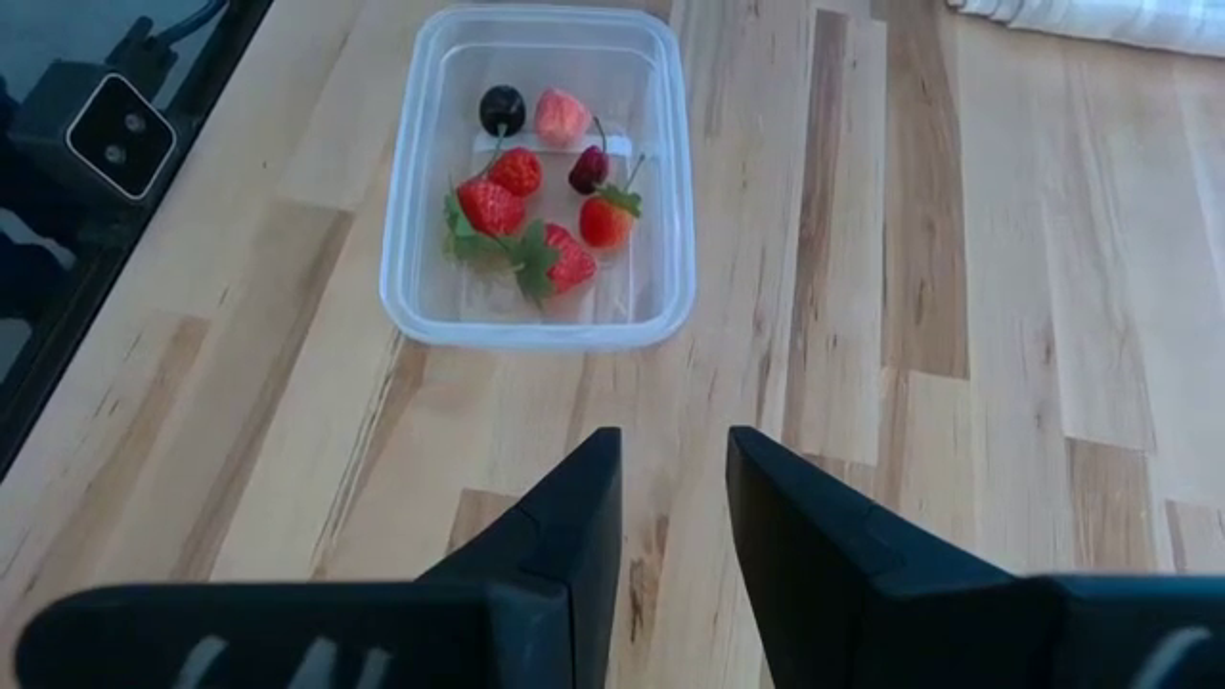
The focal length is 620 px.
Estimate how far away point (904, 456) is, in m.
0.280
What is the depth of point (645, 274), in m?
0.300
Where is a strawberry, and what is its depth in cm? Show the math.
Pixel: (563, 115)
Edge pixels: (539, 105), (582, 134)
Span in pixels = sqrt((582 - 539)**2 + (134 - 105)**2) = 52 px
Actual span ~ 2.6 cm
Depth = focal length * actual span / span in pixels = 620 * 2.6 / 52 = 31.0 cm
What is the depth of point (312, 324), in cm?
28.3
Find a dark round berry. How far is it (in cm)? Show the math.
Pixel: (504, 111)
Edge pixels: (502, 85), (502, 134)
Span in pixels = 134 - 85 = 49 px
Actual span ~ 2.5 cm
Depth = focal length * actual span / span in pixels = 620 * 2.5 / 49 = 31.6 cm
